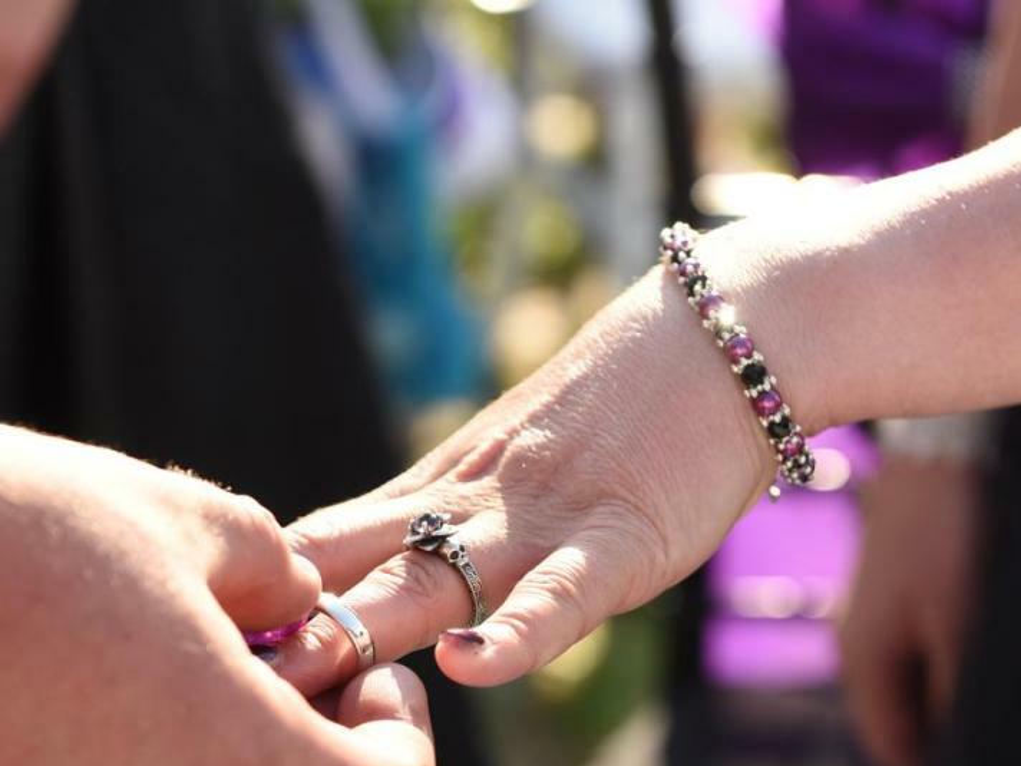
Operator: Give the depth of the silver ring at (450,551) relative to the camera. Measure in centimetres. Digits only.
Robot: 52.9
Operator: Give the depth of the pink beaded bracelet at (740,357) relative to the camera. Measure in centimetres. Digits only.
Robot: 52.9
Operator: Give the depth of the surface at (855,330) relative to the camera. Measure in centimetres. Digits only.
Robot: 53.1
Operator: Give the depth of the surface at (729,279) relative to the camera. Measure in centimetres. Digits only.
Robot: 53.3
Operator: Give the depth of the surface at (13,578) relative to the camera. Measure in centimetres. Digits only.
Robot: 47.3
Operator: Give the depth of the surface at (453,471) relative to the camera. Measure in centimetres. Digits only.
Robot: 54.8
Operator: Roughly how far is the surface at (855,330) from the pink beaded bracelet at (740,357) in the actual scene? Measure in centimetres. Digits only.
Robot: 2.2
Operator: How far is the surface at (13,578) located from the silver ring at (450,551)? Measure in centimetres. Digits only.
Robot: 9.2
